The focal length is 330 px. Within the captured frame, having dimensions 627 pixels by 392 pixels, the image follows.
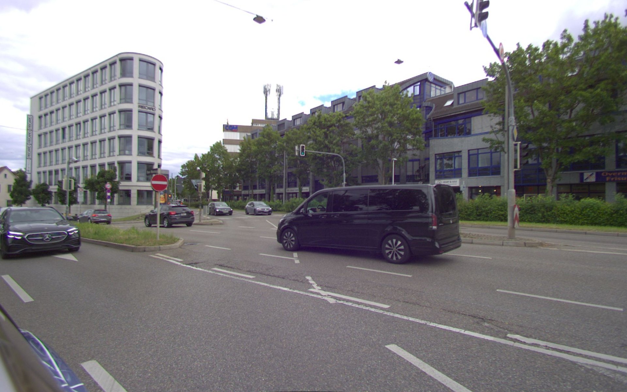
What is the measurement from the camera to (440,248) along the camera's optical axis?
6.85 metres

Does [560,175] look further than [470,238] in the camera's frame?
Yes

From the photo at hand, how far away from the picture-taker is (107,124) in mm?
45704

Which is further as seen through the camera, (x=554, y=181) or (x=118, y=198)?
(x=118, y=198)

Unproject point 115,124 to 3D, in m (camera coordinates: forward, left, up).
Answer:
(44.24, 26.26, 9.33)

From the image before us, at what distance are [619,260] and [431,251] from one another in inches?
187

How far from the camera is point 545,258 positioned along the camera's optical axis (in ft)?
26.1

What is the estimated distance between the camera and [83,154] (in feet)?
165

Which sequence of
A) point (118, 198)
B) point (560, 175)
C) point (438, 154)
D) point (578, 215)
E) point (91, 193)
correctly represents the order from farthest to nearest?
point (91, 193), point (118, 198), point (438, 154), point (560, 175), point (578, 215)

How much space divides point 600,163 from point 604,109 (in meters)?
6.66

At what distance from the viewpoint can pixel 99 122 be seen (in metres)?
47.3

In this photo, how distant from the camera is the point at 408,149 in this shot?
35.0 m

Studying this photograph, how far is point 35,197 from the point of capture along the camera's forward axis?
169ft

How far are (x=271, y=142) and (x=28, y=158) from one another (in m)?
47.6

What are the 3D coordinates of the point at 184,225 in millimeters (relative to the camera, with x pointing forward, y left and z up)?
(20024, 7645, -1816)

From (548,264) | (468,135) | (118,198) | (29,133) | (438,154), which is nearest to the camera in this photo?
(548,264)

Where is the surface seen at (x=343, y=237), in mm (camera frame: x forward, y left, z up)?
(8341, -897, -1062)

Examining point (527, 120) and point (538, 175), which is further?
point (538, 175)

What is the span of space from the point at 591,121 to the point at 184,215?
27.6 m

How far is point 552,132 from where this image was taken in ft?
77.6

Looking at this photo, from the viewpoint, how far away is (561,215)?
18251mm

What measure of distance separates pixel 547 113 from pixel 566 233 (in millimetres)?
13265

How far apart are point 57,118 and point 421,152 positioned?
60531 mm
